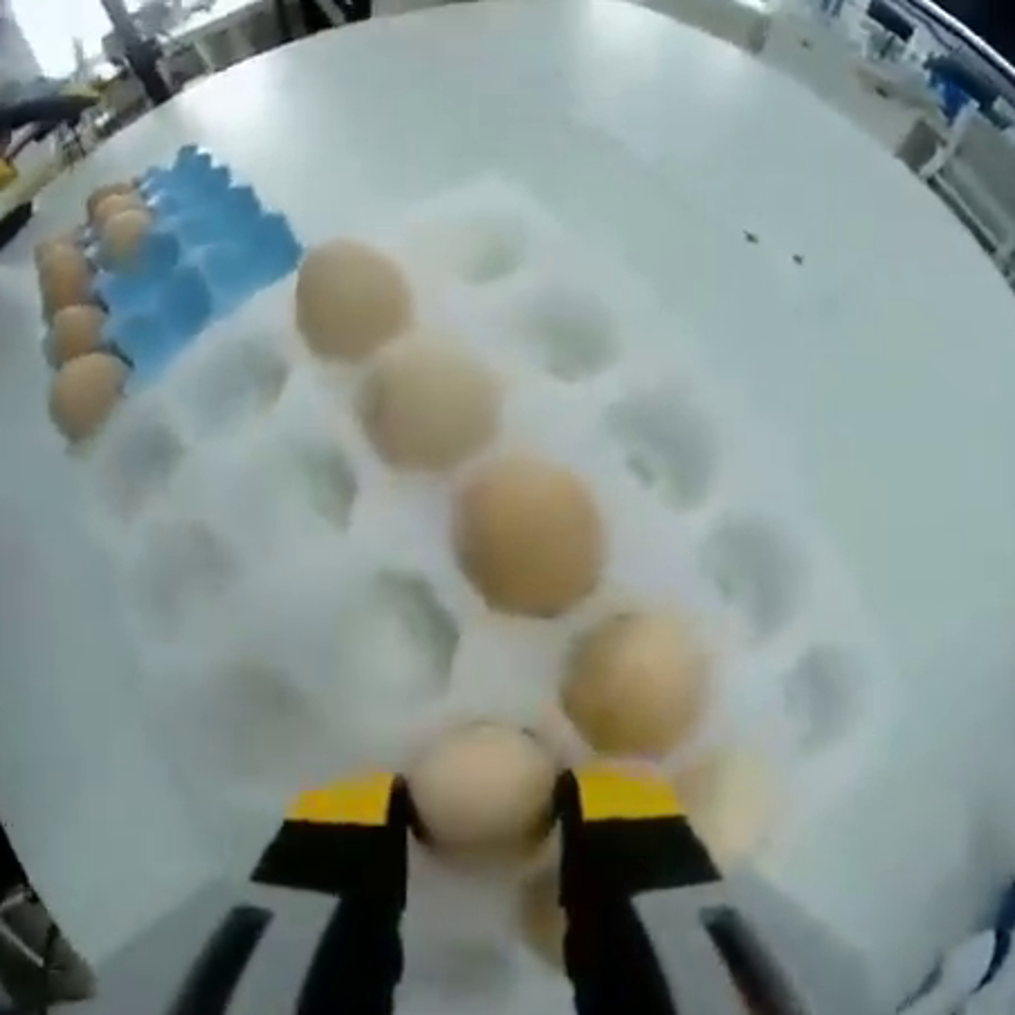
**Question:** Taking x to grow rightward, would the offset dx = x_centre - x_object for the blue egg tray at (216, 248) be positive or negative?
(1) negative
(2) positive
**Answer:** (2)

**Question:** If the photo were flipped vertically, which side would the blue egg tray at (216, 248) be on, left or right?
(1) left
(2) right
**Answer:** (1)

